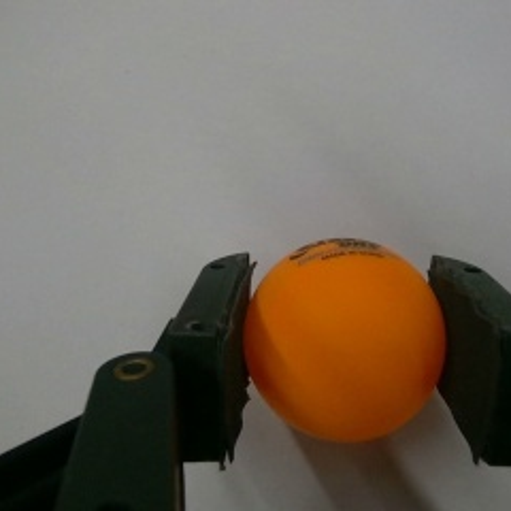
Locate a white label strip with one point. I don't see the white label strip anywhere in the frame.
